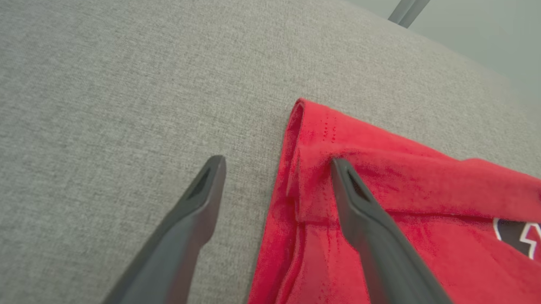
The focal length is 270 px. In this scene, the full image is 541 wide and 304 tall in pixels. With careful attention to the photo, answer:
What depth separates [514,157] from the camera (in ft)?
0.70

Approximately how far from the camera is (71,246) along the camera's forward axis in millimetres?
91

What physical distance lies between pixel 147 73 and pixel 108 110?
0.03m

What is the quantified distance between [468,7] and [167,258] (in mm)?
772

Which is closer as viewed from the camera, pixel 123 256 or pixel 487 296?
pixel 123 256

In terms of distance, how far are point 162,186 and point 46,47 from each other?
9.8 centimetres

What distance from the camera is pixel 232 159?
0.13m

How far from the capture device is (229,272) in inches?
4.06

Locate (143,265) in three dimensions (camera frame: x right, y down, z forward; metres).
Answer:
(-0.030, 0.027, 0.061)

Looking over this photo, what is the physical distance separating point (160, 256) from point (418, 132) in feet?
0.60

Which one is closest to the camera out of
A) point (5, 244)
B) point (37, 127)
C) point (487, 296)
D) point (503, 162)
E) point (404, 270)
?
point (404, 270)

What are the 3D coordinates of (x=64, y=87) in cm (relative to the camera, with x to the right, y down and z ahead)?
(-9.7, -3.1, 12.0)

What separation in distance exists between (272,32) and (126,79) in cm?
11.0

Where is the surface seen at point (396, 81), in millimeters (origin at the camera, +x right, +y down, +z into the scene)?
(103, -58, 215)

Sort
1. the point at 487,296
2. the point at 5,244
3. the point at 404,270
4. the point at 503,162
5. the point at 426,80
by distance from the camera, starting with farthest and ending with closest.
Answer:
the point at 426,80
the point at 503,162
the point at 487,296
the point at 5,244
the point at 404,270

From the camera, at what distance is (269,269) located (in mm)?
105

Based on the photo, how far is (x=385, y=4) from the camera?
0.57m

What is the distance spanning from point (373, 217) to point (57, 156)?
12.1 centimetres

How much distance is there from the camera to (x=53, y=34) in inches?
5.26

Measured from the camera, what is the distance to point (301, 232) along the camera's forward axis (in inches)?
4.54

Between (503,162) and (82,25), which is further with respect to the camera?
(503,162)

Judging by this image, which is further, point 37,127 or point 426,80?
point 426,80

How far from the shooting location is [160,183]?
0.11 metres
